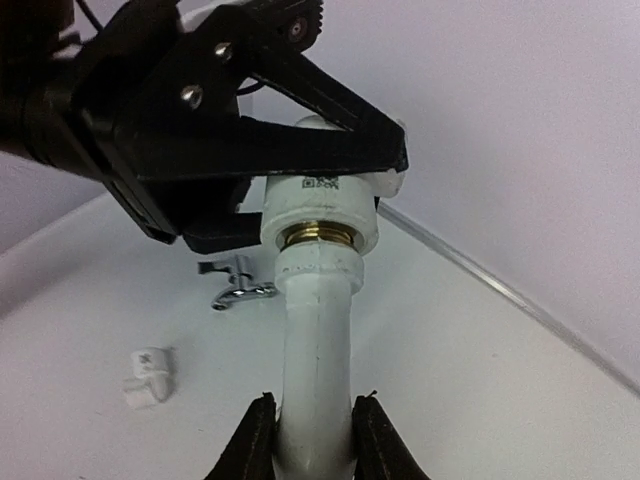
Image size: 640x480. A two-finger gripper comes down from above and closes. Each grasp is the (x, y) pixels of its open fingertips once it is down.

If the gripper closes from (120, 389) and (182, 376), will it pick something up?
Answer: Yes

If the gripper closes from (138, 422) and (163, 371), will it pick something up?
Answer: No

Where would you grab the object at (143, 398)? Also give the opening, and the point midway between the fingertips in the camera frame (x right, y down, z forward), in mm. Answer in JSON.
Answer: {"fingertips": [[120, 407], [179, 358]], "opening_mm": 87, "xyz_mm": [-174, 152, 320]}

